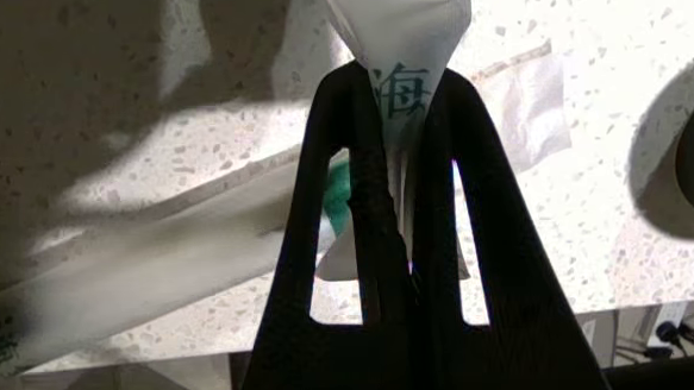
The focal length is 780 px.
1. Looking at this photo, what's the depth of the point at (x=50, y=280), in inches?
9.5 inches from the camera.
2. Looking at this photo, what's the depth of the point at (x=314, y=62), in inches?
9.1 inches from the camera.
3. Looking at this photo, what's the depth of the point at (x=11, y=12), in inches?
8.1 inches from the camera.
